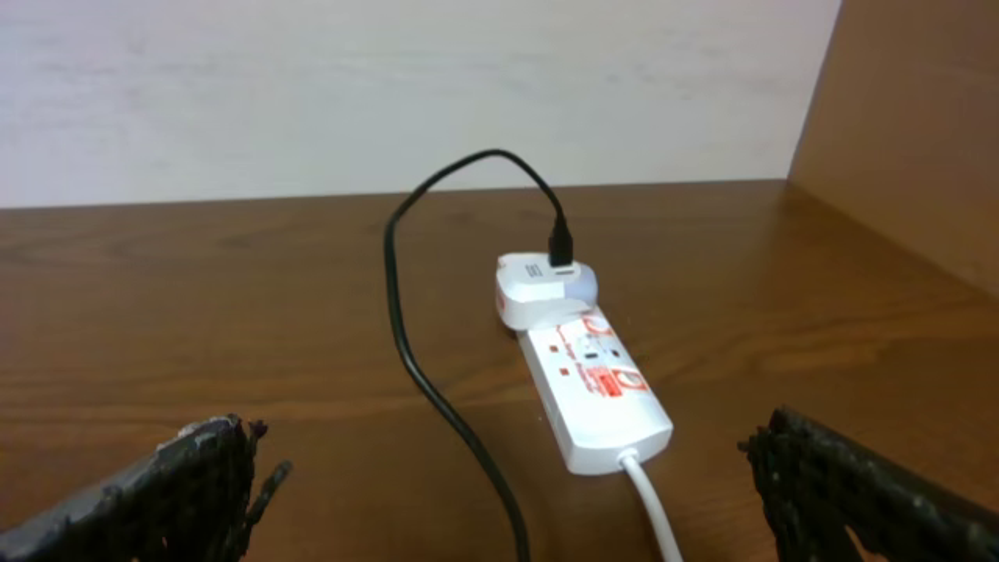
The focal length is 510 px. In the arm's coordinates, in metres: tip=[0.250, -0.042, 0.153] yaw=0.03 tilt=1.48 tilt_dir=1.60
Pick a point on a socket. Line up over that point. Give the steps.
Socket: pixel (593, 375)
Where the gripper would land: below the picture
Offset right in the picture: about 0.062 m
Offset up in the picture: about 0.180 m
Picture right, in the arm's axes = (cos(yaw), sin(yaw)) = (cos(0.03), sin(0.03)) = (1.000, 0.030)
Picture up, in the arm's axes = (-sin(yaw), cos(yaw)) = (-0.030, 1.000)
Move = offset right * picture right + offset up * picture up = 0.062 * (1.000, 0.030) + 0.180 * (-0.030, 1.000) = (0.057, 0.182) m
Goal = tip + move = (0.250, -0.042) + (0.057, 0.182) = (0.307, 0.140) m
Length of the move = sqrt(0.057^2 + 0.182^2) = 0.191 m
Lined up before the move (within 0.02 m)? 0.191 >= 0.02, so no
